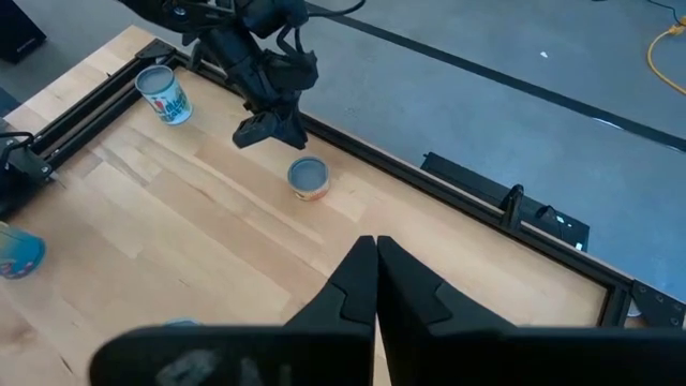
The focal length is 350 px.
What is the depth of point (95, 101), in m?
0.66
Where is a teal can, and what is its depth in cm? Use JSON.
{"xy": [23, 247], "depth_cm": 50.3}
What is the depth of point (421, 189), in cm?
55.5
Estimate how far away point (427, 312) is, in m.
0.06
